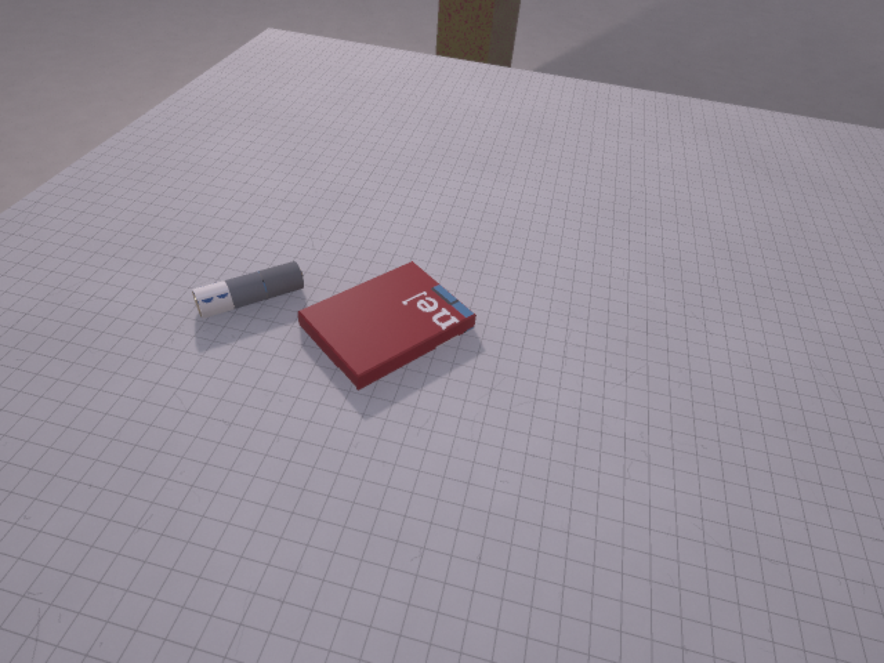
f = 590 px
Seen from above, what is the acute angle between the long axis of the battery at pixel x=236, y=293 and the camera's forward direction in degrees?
55

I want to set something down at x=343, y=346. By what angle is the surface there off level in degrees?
1

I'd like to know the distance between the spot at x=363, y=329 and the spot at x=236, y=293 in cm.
6

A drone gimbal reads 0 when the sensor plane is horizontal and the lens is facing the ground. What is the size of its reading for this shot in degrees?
45

